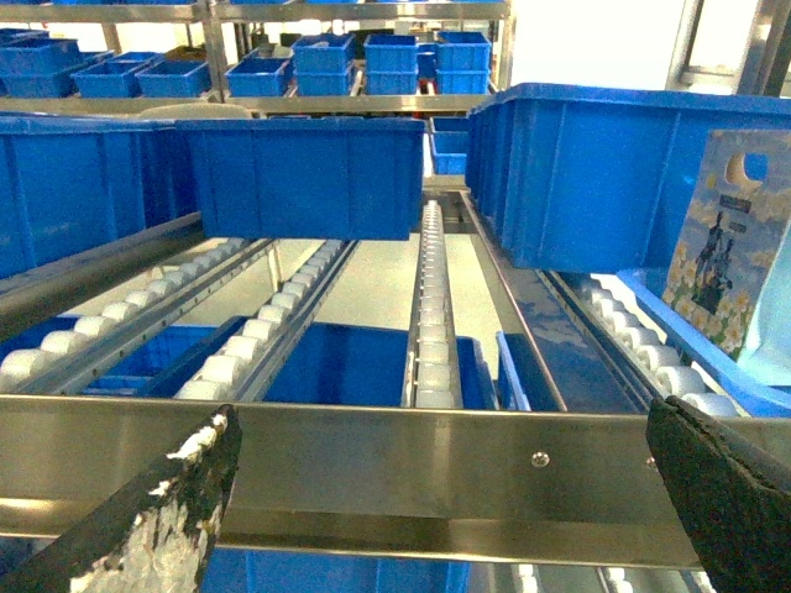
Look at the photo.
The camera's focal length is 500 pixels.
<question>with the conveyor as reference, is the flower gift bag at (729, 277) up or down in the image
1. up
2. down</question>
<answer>1.</answer>
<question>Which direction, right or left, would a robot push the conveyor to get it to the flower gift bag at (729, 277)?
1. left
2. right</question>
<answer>2.</answer>
